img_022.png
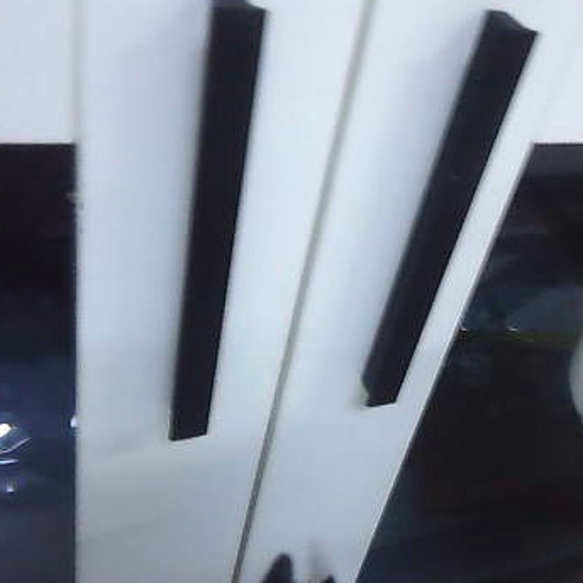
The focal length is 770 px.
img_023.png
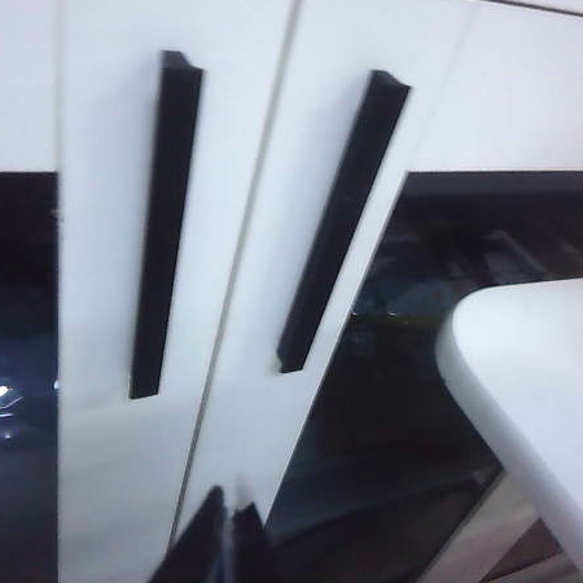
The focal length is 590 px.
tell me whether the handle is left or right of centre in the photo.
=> Right.
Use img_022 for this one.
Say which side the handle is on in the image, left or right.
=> Right.
